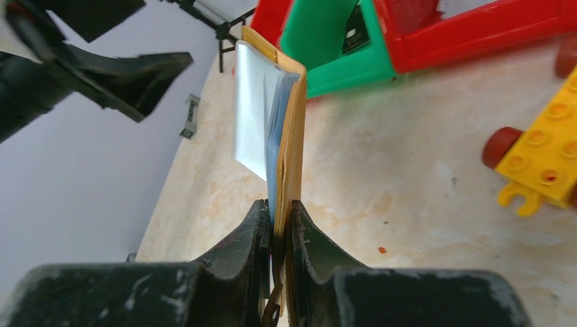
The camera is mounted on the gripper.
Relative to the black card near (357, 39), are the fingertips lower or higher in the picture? The fingertips are lower in the picture.
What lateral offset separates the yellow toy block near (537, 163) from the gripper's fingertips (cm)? Approximately 13.1 cm right.
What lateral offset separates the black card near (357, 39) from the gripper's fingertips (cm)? Approximately 8.4 cm right.
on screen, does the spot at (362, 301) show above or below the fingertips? The spot at (362, 301) appears below the fingertips in the image.
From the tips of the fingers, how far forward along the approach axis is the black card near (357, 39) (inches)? The black card near (357, 39): 9.8 in.
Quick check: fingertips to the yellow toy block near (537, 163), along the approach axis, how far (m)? 0.016 m ahead.
